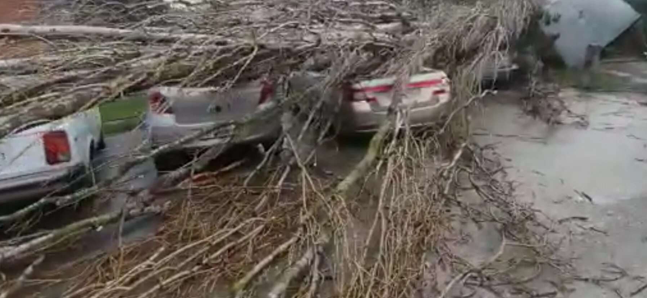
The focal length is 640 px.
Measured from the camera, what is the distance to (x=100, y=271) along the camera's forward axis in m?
2.63

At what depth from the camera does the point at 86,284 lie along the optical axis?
8.29 ft

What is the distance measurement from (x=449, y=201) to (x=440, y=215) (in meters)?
0.28

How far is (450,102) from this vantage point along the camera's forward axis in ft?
14.7

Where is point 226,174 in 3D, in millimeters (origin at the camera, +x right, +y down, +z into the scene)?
(-553, 144, 3587)

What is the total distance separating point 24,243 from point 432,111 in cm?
261

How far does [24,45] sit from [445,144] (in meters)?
2.59

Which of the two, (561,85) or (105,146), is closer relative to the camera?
(105,146)

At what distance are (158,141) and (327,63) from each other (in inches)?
49.4

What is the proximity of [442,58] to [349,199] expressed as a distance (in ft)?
6.51

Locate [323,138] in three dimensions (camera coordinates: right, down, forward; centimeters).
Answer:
(0, -7, 407)

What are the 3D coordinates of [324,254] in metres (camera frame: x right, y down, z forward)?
(0.01, 0.47, 2.82)

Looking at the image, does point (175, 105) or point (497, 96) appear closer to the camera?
point (175, 105)

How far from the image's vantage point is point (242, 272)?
2688mm

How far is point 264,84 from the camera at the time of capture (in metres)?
3.85

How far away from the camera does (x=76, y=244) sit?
2819 mm

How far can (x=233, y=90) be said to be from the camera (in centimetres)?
366

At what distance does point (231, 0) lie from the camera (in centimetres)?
379

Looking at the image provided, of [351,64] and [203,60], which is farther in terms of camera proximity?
[351,64]

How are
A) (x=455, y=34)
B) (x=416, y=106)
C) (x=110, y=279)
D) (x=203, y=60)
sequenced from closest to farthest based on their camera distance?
(x=110, y=279)
(x=203, y=60)
(x=416, y=106)
(x=455, y=34)

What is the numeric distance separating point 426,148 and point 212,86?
1.31 m

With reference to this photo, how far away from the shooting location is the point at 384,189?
3262 millimetres

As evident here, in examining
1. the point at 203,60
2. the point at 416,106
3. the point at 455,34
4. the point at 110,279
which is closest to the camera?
the point at 110,279
